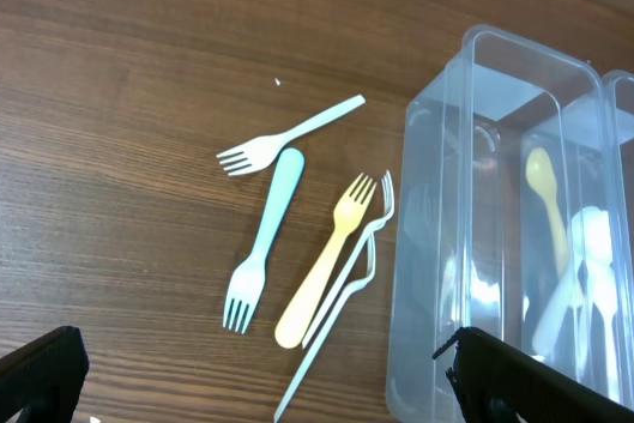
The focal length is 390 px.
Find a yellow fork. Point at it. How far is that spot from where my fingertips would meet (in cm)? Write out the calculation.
Where the fingertips would meet: at (266, 345), depth ≈ 9.5 cm
Yellow fork: at (355, 200), depth ≈ 34.2 cm
Ahead = object depth − fingertip depth = 34.2 − 9.5 = 24.7 cm
Right of the fingertips ≈ 7.5 cm
Down from the fingertips ≈ -4.0 cm
Straight-line distance = √(ahead² + right² + down²) = √(24.7² + 7.5² + (-4.0)²) = 26.1 cm
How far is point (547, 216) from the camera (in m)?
0.393
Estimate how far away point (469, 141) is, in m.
0.277
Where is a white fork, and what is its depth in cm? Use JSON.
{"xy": [251, 157], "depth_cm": 32.8}
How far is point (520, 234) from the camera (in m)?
0.380
